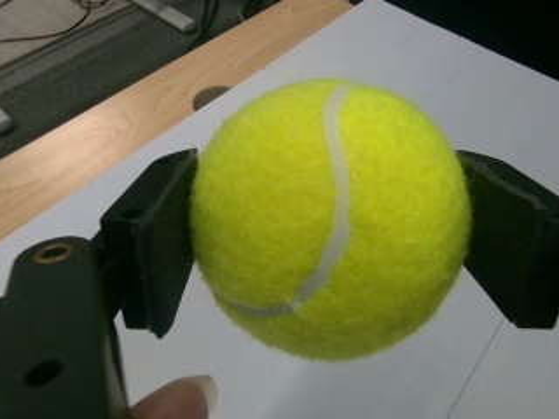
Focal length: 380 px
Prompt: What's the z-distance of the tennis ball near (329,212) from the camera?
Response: 7.8 cm.

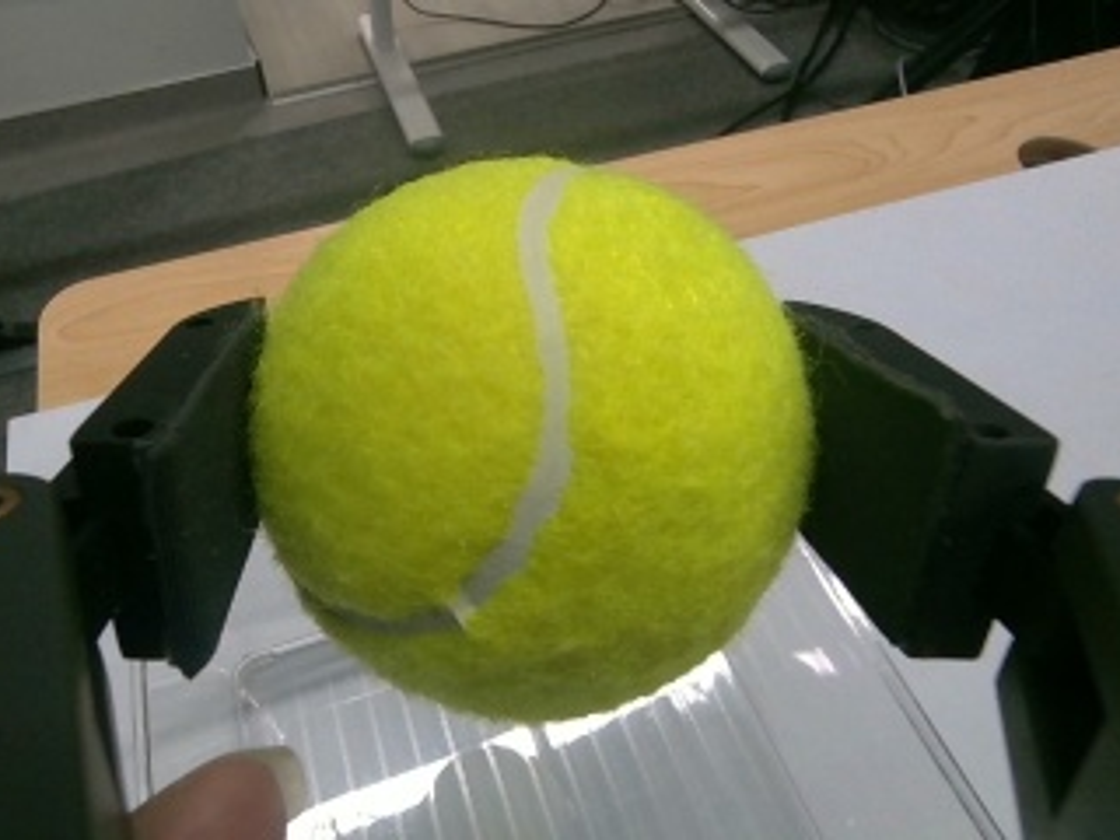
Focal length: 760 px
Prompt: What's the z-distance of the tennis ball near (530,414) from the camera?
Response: 7.7 cm.

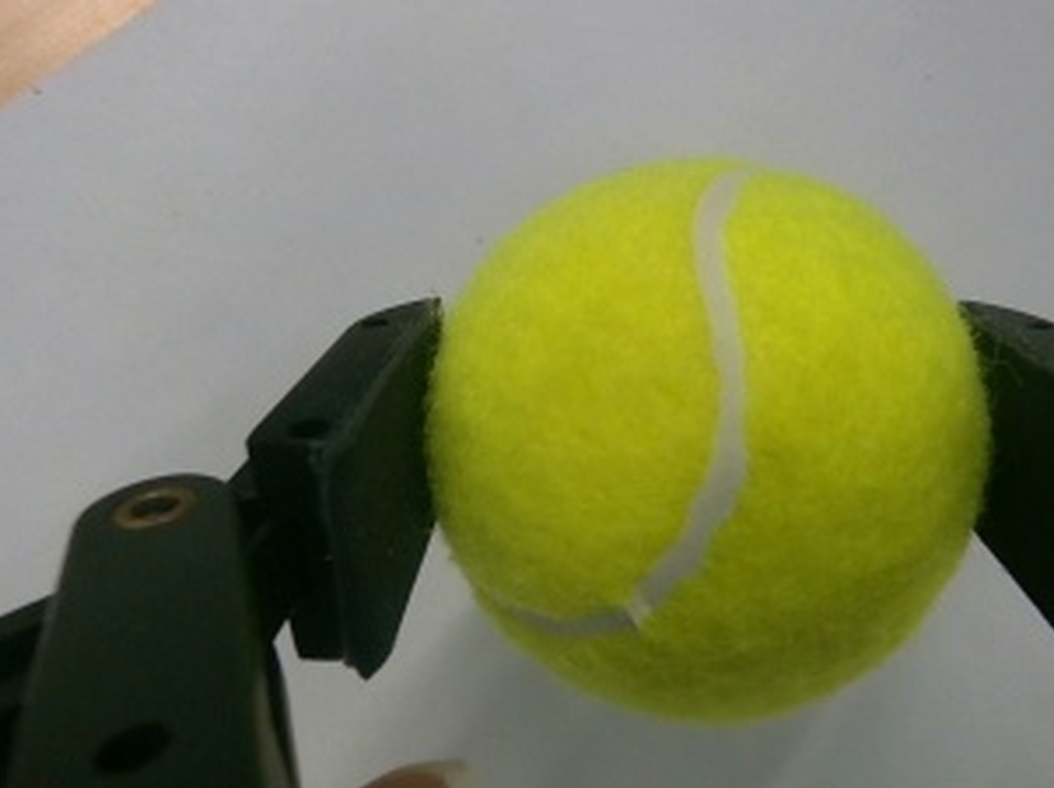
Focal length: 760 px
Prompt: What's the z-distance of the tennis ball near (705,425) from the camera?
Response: 7.9 cm.

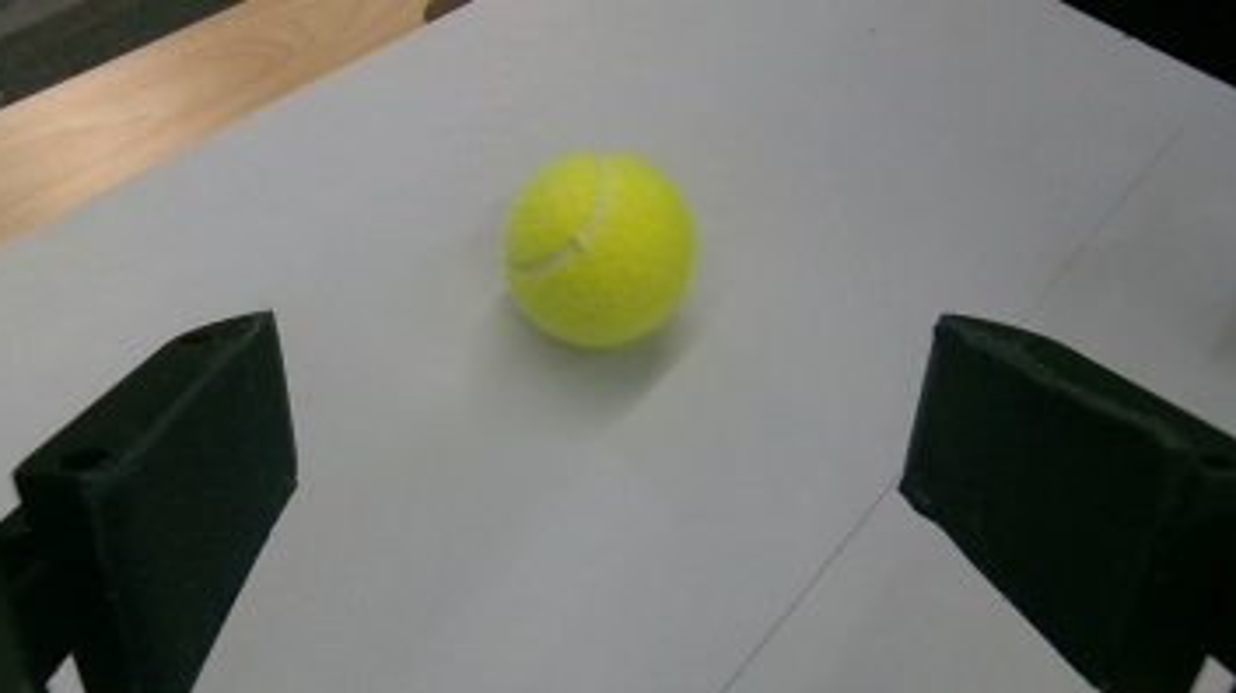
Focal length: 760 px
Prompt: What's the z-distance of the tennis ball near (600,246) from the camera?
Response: 23.4 cm.

